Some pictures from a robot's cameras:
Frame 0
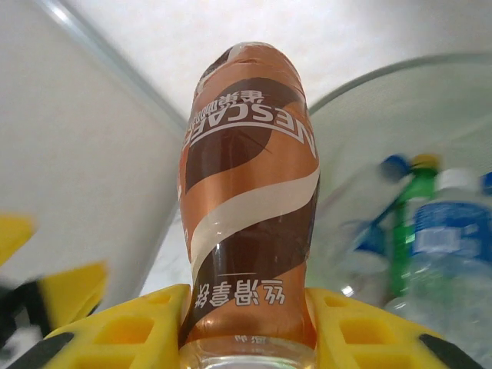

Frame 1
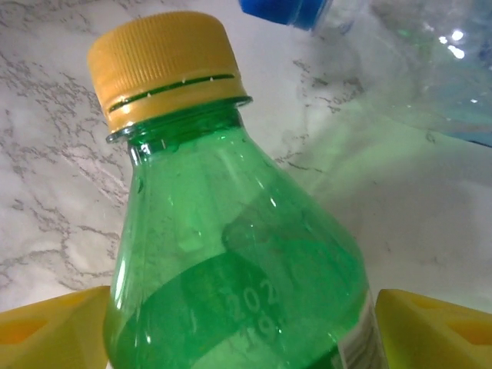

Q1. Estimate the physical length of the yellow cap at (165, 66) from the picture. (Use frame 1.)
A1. ~2.8 centimetres.

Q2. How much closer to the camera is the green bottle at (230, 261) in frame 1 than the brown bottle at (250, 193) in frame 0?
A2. 3.6 centimetres.

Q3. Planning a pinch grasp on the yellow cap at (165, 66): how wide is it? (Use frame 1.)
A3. ~1.7 centimetres.

